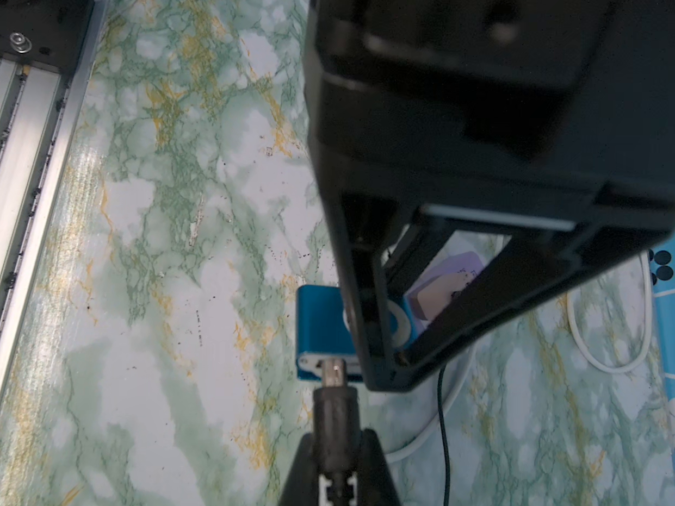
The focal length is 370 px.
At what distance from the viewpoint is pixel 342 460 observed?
83 mm

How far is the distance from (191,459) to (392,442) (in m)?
0.181

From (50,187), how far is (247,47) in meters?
0.217

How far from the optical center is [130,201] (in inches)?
11.57

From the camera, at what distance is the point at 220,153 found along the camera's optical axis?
332mm

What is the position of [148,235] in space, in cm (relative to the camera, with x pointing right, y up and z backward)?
(-15.7, 1.4, -29.5)

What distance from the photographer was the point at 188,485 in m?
0.277

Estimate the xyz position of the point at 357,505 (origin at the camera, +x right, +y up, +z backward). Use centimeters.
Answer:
(0.4, -4.6, -7.2)

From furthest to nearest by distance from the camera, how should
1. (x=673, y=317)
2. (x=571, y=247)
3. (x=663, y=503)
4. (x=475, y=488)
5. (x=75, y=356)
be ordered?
(x=673, y=317) → (x=663, y=503) → (x=475, y=488) → (x=75, y=356) → (x=571, y=247)

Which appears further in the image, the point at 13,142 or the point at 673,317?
the point at 673,317

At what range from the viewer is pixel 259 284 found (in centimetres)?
32.6

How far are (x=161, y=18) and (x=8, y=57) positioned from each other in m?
0.126

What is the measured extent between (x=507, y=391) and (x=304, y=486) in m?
0.407

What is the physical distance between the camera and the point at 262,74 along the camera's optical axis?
1.191 ft

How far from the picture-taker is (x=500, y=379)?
0.417 m

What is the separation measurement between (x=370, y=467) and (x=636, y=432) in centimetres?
58.4

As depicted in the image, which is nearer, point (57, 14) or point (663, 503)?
point (57, 14)

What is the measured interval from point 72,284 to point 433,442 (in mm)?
349

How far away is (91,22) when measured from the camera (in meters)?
0.306

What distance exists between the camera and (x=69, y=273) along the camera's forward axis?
0.882 feet

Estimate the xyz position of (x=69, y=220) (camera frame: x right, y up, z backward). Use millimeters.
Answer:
(-208, 24, -274)

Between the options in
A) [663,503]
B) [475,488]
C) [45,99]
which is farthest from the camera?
[663,503]
